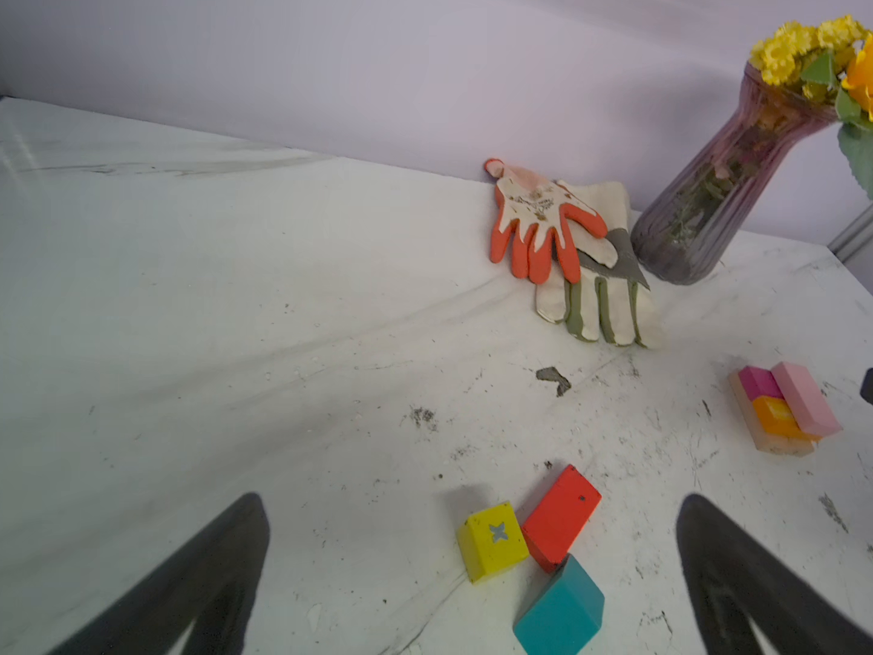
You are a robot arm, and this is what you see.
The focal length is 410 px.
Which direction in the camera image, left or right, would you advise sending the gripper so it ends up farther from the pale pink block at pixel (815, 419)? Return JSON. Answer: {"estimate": "left"}
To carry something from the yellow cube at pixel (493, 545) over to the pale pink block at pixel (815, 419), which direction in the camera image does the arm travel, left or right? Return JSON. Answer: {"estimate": "right"}
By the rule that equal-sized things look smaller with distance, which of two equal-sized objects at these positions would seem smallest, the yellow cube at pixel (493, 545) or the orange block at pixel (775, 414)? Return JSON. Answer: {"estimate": "the orange block"}
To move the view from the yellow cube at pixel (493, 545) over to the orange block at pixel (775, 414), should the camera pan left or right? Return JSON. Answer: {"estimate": "right"}
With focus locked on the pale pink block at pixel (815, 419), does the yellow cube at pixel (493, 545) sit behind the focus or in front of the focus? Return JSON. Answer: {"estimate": "in front of the focus"}
